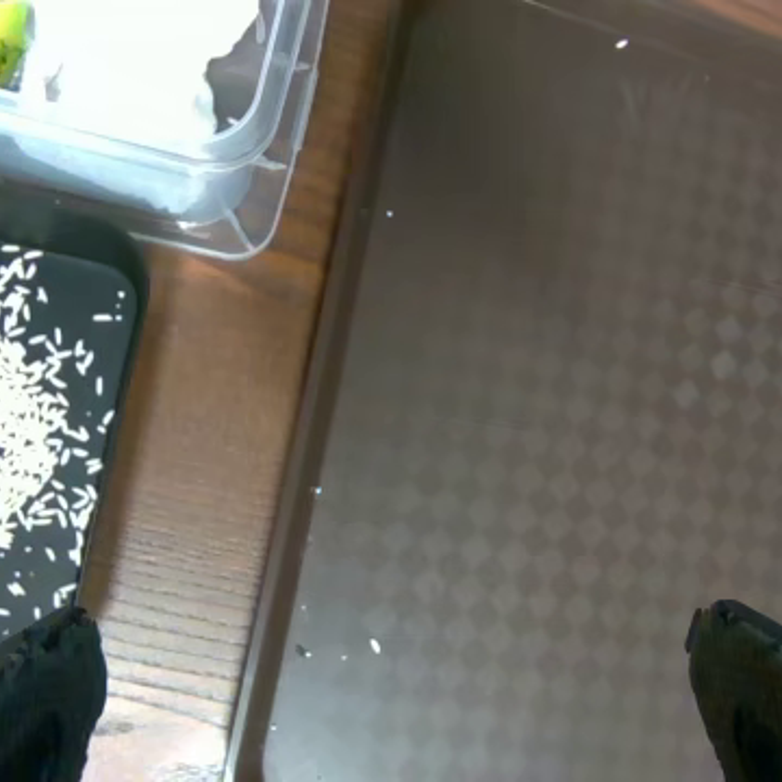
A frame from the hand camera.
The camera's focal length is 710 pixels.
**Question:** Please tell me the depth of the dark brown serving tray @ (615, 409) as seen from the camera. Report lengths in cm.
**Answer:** roughly 32.7 cm

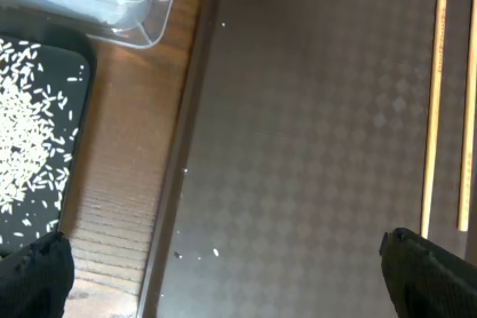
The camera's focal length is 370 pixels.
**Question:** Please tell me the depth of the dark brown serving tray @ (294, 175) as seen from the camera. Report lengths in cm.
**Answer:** roughly 31.6 cm

